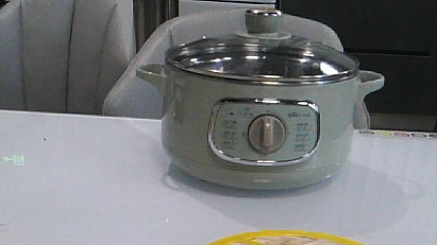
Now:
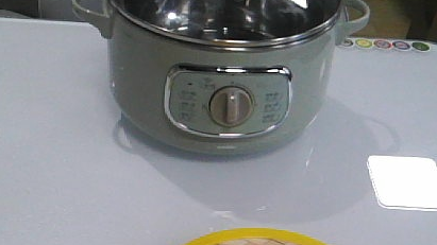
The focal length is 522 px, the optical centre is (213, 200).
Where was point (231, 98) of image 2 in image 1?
[266, 124]
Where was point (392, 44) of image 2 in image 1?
[411, 134]
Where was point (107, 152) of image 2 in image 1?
[156, 189]
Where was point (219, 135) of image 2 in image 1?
[257, 162]
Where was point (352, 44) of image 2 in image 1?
[373, 133]
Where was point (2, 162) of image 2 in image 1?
[64, 193]
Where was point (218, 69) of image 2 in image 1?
[256, 100]
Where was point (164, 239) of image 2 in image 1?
[205, 242]
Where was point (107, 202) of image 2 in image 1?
[155, 218]
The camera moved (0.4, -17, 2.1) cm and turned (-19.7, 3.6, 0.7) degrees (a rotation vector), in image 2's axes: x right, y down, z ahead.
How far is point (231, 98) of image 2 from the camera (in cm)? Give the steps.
Same point in image 1: (266, 124)
Lens distortion: small
Without the rotation = (266, 124) rotated by (19.7, -3.6, -0.7) degrees = (235, -77)
Parallax in y = -77 - 98 = -175 px
Pixels from centre = -77 - 200 = -277 px
Depth = (focal length * move down - pixels from centre * move ahead) / parallax = (522 * (-17) - (-277) * 2.1) / (-175) = (-8874 - (-581.7)) / (-175) = -8292.3 / (-175) = 47.4 cm
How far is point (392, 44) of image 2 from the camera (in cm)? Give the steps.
Same point in image 1: (411, 134)
Lens distortion: small
Without the rotation = (411, 134) rotated by (19.7, -3.6, -0.7) degrees = (392, -63)
Parallax in y = -63 - 44 = -107 px
Pixels from centre = -63 - 200 = -263 px
Depth = (focal length * move down - pixels from centre * move ahead) / parallax = (522 * (-17) - (-263) * 2.1) / (-107) = (-8874 - (-552.3)) / (-107) = -8321.7 / (-107) = 77.8 cm
